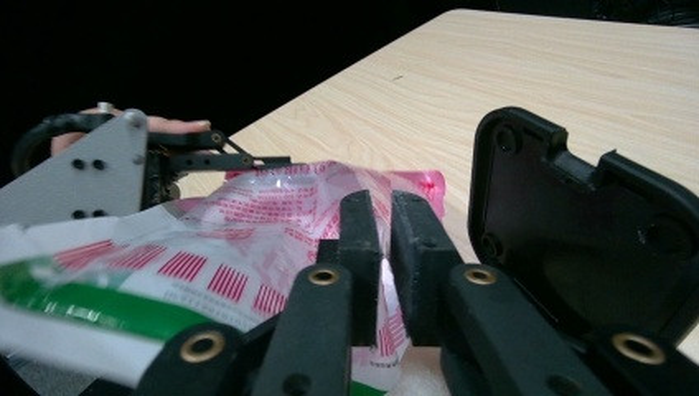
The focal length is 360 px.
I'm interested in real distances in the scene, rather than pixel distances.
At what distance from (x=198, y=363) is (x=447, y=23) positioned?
2.099 feet

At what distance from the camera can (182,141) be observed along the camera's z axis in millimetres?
214

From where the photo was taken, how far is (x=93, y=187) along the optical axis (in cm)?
14.4

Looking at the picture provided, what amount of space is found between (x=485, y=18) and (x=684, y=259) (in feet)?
1.898

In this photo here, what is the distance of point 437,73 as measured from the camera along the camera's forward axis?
47.4 centimetres

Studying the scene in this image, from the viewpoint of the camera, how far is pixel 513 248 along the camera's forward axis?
0.433 feet

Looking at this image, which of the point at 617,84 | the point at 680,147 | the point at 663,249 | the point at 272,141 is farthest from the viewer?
the point at 272,141

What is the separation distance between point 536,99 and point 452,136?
9.7 cm

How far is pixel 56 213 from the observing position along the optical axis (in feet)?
0.463

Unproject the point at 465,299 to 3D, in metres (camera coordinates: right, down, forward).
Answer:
(0.021, 0.018, 0.065)

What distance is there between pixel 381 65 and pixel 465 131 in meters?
0.228

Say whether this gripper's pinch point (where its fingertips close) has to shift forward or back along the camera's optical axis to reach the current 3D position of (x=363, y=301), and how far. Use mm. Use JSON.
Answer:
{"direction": "back", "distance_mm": 32}

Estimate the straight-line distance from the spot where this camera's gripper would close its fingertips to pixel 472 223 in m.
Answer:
0.055

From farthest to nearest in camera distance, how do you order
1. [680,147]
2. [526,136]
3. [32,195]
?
[680,147] > [32,195] > [526,136]

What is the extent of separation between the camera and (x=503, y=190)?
125 mm

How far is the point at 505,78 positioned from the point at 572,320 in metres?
0.381

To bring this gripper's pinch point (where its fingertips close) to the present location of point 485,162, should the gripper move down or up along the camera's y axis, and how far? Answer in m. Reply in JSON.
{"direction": "up", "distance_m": 0.019}

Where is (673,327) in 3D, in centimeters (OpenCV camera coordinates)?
(7.6, 3.1, 8.4)

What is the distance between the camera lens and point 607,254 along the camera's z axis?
9.3 centimetres

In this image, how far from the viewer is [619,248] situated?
0.292 ft

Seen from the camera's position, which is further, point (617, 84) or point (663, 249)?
point (617, 84)

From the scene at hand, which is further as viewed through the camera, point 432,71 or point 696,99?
point 432,71

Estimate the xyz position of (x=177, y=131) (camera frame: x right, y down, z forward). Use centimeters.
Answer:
(-10.4, -4.0, 21.6)

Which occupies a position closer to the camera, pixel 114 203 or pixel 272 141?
pixel 114 203

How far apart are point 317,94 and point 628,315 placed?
0.491 meters

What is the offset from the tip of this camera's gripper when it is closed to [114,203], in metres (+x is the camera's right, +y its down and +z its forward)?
(-0.106, -0.004, 0.035)

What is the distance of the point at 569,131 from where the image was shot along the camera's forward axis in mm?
325
